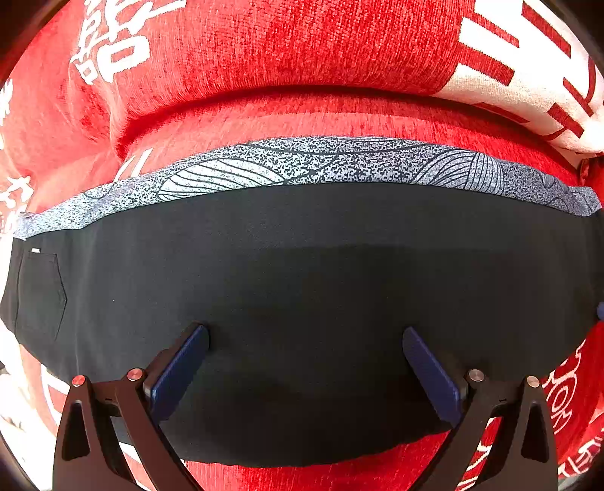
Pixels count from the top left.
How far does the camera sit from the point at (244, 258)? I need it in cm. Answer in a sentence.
The point at (244, 258) lies at roughly 12.7 cm from the camera.
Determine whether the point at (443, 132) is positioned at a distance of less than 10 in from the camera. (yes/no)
yes
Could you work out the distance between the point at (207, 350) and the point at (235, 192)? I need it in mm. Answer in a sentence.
The vector from the point at (207, 350) to the point at (235, 192) has a length of 95 mm.
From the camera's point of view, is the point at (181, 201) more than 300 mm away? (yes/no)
no
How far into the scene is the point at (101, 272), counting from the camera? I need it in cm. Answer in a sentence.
From the viewpoint of this photo, the point at (101, 272) is 13.7 cm away.
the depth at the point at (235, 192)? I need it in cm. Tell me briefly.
The point at (235, 192) is at a depth of 13.8 cm.
